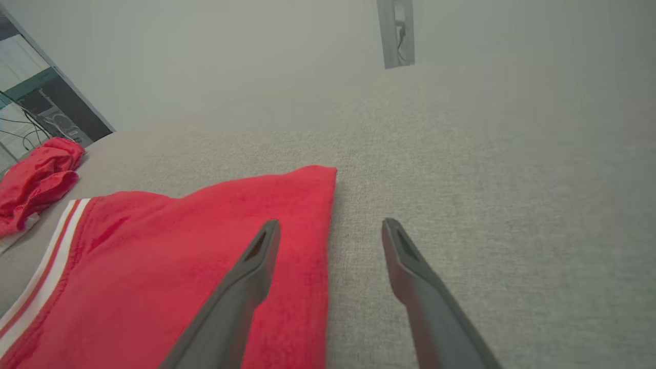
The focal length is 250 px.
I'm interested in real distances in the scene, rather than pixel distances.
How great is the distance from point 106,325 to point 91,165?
375 mm

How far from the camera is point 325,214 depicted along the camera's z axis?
6.16 inches

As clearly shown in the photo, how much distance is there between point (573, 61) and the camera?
0.230 m

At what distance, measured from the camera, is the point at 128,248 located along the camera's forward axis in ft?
0.566

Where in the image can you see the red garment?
[180,256]

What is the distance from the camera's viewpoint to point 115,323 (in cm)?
13.3

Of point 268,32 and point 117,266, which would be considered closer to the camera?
point 117,266

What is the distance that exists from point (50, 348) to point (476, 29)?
754mm

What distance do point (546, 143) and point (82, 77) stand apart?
1.138m

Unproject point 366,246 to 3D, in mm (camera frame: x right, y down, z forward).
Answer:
(22, 24, 144)

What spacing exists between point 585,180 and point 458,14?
1.786 ft

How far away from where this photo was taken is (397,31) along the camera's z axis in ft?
1.823

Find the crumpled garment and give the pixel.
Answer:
(35, 180)

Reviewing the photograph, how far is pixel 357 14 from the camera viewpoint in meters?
0.534

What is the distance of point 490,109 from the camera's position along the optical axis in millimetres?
198

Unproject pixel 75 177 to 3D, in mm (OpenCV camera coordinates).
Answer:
(-360, -40, 349)

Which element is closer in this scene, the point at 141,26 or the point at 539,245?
the point at 539,245

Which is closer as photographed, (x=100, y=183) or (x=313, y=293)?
(x=313, y=293)

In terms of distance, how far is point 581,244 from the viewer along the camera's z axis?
0.374ft
